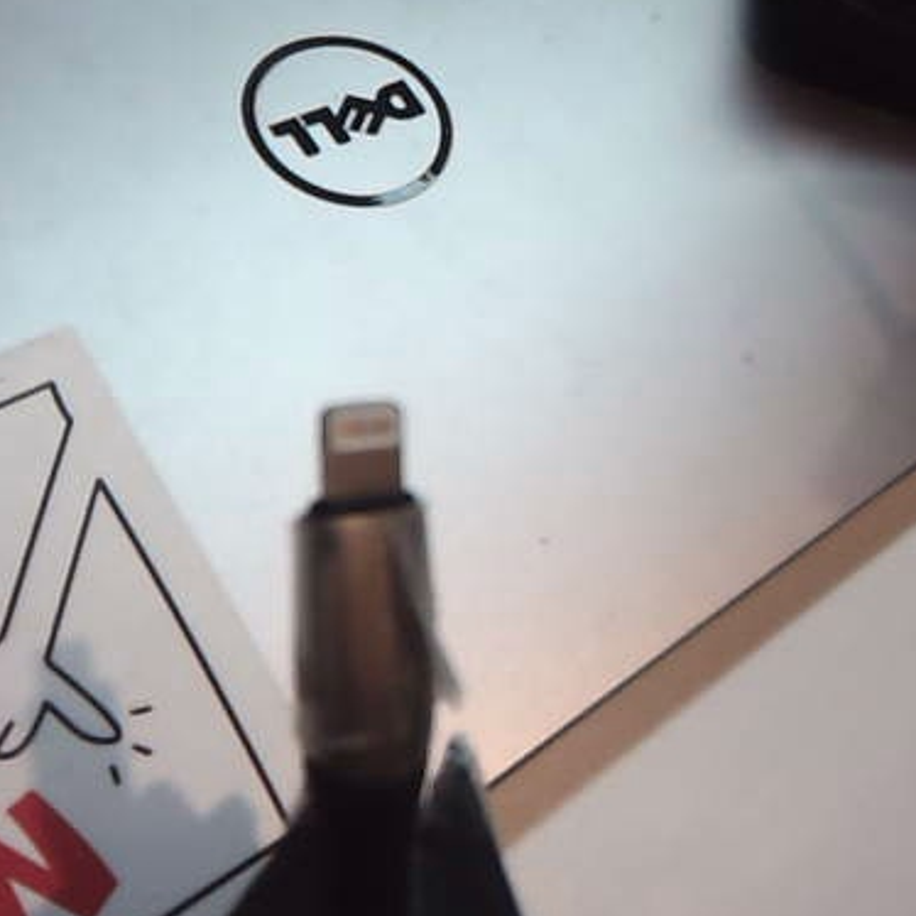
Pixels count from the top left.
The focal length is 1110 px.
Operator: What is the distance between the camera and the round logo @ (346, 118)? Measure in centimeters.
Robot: 21.4 centimeters
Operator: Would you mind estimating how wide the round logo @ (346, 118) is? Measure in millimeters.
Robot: 39 millimeters
